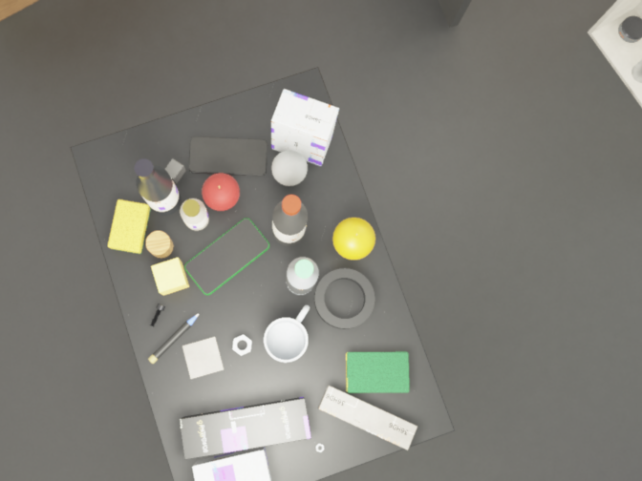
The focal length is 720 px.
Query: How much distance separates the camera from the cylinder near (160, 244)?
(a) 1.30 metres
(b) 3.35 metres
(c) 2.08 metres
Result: a
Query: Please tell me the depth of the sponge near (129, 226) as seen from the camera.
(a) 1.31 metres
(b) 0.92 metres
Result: a
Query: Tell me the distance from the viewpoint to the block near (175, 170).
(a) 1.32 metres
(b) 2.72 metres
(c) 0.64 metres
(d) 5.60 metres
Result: a
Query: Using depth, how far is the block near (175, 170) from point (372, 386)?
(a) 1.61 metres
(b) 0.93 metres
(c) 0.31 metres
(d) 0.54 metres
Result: d
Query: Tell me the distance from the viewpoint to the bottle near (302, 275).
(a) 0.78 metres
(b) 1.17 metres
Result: b
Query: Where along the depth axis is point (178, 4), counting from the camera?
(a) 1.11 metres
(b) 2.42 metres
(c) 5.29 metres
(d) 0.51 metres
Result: b
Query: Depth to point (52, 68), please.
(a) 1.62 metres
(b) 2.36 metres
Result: b
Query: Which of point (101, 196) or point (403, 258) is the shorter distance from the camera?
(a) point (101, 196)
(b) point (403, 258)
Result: a
